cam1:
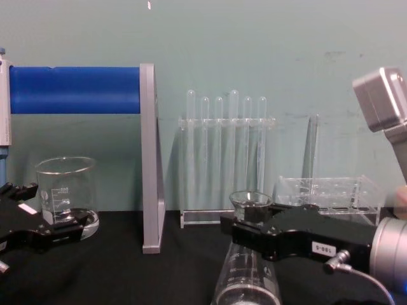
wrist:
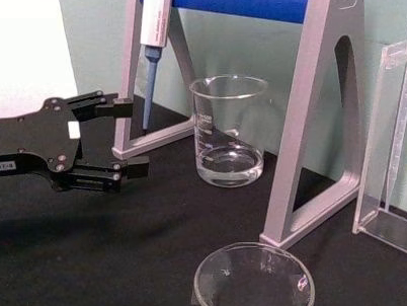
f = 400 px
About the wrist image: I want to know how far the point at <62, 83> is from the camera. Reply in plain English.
The point at <62, 83> sits about 107 centimetres away.
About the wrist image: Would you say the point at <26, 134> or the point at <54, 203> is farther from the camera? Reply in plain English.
I think the point at <54, 203>.
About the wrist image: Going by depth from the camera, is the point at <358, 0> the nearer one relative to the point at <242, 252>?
No
